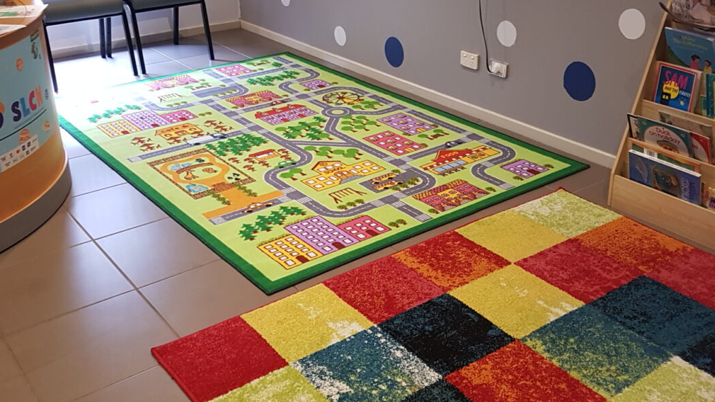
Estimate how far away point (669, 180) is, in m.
3.043
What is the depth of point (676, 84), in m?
3.018
